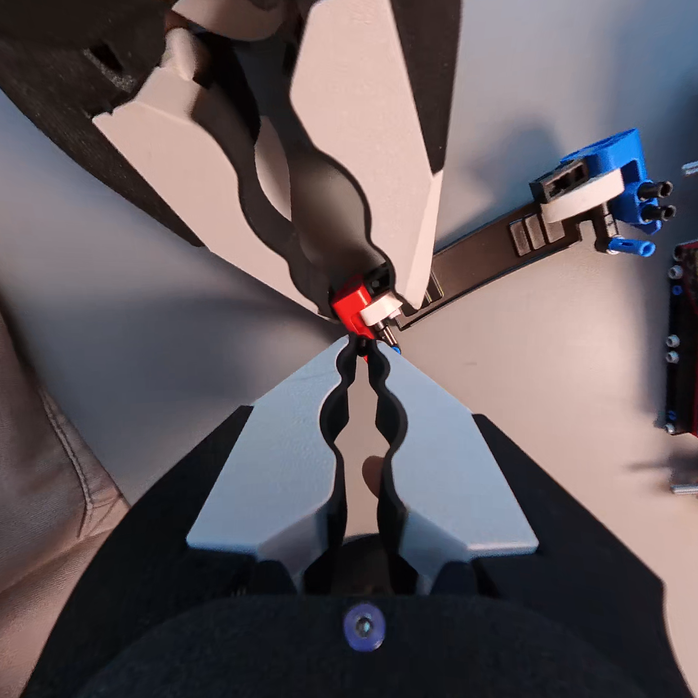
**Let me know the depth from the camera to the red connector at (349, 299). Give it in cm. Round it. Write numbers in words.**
Fourteen centimetres.

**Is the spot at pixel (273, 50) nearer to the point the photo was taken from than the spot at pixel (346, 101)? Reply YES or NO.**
NO.

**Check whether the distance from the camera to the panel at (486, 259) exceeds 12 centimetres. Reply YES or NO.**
YES.

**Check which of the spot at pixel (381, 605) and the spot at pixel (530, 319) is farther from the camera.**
The spot at pixel (530, 319).

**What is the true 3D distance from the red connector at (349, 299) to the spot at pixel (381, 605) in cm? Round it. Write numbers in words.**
Eleven centimetres.

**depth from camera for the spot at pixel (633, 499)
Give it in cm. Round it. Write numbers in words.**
Nineteen centimetres.

